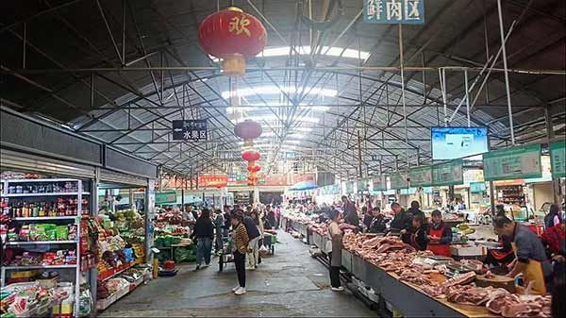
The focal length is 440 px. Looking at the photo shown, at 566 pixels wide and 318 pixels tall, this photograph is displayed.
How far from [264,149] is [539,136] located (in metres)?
26.6

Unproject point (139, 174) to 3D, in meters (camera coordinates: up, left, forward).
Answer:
(-0.34, 3.25, 9.85)

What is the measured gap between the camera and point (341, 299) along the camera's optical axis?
25.7ft

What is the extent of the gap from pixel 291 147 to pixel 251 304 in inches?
1102

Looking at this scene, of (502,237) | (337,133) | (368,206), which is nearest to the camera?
(502,237)

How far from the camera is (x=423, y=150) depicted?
2322cm

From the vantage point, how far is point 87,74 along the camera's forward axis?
40.0 ft

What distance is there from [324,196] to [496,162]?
82.2 feet

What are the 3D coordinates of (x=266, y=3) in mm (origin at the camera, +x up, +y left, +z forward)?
(3875, 411, 10852)

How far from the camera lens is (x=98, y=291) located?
749 cm

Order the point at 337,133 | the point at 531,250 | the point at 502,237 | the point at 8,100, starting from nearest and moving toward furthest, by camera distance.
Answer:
1. the point at 531,250
2. the point at 502,237
3. the point at 8,100
4. the point at 337,133

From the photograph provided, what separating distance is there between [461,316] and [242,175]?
29977 millimetres

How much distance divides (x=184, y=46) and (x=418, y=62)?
692 cm

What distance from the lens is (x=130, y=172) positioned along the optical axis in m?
9.17

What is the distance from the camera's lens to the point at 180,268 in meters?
12.0

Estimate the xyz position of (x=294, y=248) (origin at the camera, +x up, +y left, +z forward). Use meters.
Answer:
(-3.37, -0.44, 16.39)

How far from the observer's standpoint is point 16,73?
381 inches

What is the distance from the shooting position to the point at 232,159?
3466 centimetres

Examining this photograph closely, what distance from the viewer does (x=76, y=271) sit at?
663 centimetres

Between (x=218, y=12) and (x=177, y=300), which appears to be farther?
(x=177, y=300)

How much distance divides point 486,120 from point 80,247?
1478cm

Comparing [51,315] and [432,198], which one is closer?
[51,315]

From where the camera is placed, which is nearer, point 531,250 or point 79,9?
point 531,250
